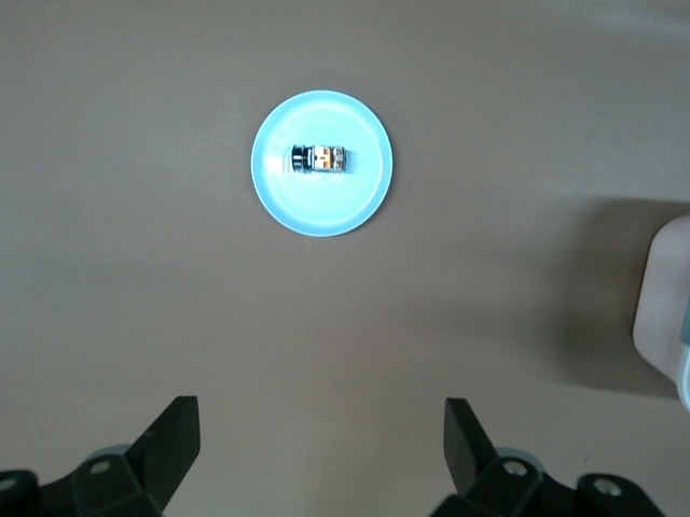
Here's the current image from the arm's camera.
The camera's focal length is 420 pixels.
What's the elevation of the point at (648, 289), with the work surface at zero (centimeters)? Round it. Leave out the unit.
3
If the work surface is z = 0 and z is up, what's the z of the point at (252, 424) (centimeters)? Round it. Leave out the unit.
0
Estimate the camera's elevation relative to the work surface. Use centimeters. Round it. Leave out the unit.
56
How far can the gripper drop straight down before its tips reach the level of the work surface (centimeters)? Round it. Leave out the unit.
41
